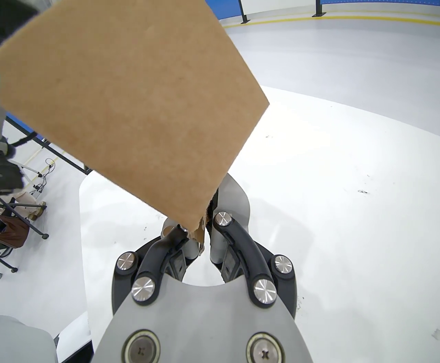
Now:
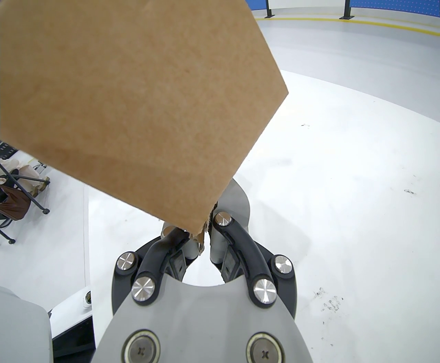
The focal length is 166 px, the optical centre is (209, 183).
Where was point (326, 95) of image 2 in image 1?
[288, 105]
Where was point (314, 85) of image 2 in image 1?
[278, 96]
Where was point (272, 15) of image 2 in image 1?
[248, 21]
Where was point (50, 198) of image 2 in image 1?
[48, 223]
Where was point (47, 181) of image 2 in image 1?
[44, 206]
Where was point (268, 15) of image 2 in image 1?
[244, 21]
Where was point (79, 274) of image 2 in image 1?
[83, 295]
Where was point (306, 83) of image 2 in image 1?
[272, 94]
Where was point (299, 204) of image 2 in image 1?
[265, 211]
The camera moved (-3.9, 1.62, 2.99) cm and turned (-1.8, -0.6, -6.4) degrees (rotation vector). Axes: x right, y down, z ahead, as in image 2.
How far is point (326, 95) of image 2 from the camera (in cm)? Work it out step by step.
Match in image 1: (288, 105)
Lens distortion: too large to triangulate
Depth ~ 30.5 cm
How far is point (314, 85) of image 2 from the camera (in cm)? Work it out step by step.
Match in image 1: (278, 96)
Lens distortion: too large to triangulate
Depth ~ 33.1 cm
